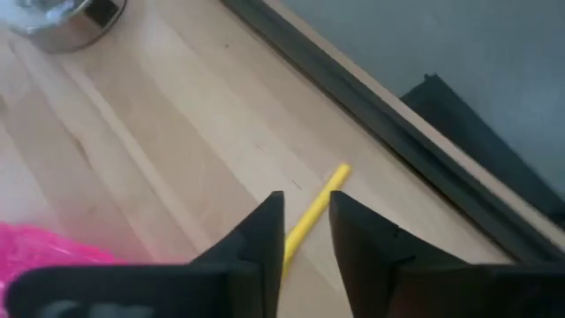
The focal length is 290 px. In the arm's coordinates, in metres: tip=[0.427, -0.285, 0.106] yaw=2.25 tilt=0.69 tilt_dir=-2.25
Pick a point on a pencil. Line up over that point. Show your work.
Pencil: at (320, 197)
Spot straight below the gripper: (321, 228)
Offset right in the picture: about 0.000 m
Offset up in the picture: about 0.022 m
Picture right, in the arm's axes = (cos(yaw), sin(yaw)) = (cos(2.25), sin(2.25)) = (-0.628, 0.778)
Picture up, in the arm's axes = (-sin(yaw), cos(yaw)) = (-0.778, -0.628)
Move = offset right * picture right + offset up * picture up = 0.000 * (-0.628, 0.778) + 0.022 * (-0.778, -0.628) = (-0.017, -0.014) m
Goal = tip + move = (0.427, -0.285) + (-0.017, -0.014) = (0.410, -0.299) m
Distance to move = sqrt((-0.017)^2 + (-0.014)^2) = 0.022 m
Lined up to begin with (within 0.02 m)? 0.022 >= 0.02, so no
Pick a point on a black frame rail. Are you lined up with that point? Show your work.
Black frame rail: at (416, 150)
Spot straight below the gripper: (321, 228)
Offset right in the picture: about 0.068 m
Offset up in the picture: about 0.051 m
Picture right, in the arm's axes = (cos(yaw), sin(yaw)) = (cos(2.25), sin(2.25)) = (-0.628, 0.778)
Picture up, in the arm's axes = (-sin(yaw), cos(yaw)) = (-0.778, -0.628)
Move = offset right * picture right + offset up * picture up = 0.068 * (-0.628, 0.778) + 0.051 * (-0.778, -0.628) = (-0.082, 0.021) m
Goal = tip + move = (0.427, -0.285) + (-0.082, 0.021) = (0.345, -0.264) m
Distance to move = sqrt((-0.082)^2 + 0.021^2) = 0.085 m
Lined up (within 0.02 m)? 0.085 >= 0.02, so no
